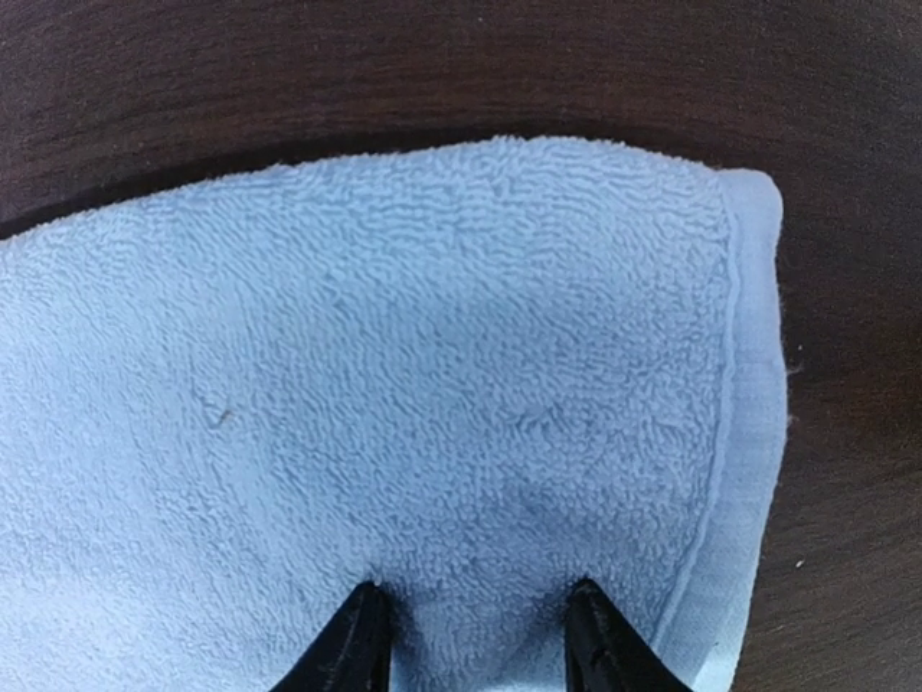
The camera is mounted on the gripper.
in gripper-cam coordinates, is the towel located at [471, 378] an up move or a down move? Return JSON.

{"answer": "up"}

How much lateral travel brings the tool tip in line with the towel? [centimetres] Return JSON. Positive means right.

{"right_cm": -0.1}

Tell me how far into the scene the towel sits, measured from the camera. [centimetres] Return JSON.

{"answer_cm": 8.8}

